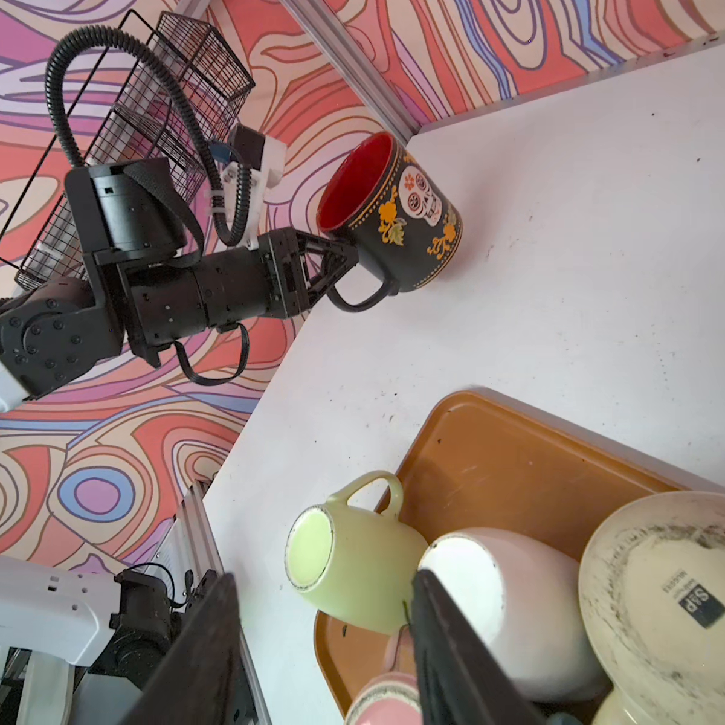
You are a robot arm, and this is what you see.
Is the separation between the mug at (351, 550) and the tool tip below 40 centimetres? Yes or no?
yes
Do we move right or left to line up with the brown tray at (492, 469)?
right
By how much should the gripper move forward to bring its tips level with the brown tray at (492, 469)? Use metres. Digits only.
0.202
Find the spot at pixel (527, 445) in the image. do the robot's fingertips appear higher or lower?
lower
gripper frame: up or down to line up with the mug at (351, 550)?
down
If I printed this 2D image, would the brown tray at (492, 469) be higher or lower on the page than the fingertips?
higher
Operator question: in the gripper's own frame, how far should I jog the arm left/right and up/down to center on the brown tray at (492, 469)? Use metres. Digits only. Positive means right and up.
[0.139, -0.136]
